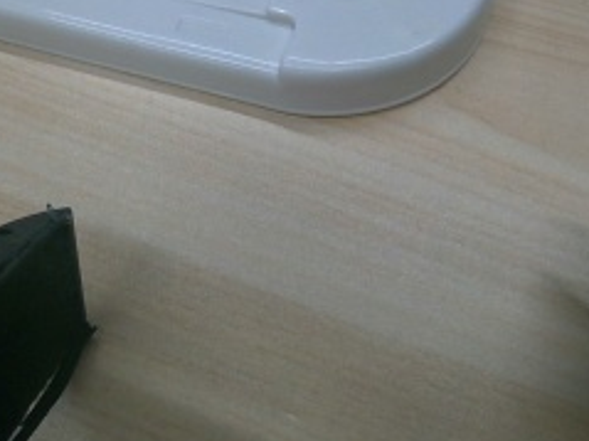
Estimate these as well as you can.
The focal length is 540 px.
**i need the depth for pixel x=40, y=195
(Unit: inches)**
Roughly 4.3 in from the viewpoint.

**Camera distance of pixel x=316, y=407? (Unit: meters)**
Approximately 0.092 m.

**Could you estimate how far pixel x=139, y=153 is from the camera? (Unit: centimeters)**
It's roughly 11.3 cm from the lens.

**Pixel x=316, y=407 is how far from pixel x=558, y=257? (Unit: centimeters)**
It's about 5.4 cm.

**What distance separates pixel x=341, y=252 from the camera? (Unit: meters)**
Somewhere near 0.103 m.

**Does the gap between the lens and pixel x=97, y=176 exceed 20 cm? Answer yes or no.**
No.

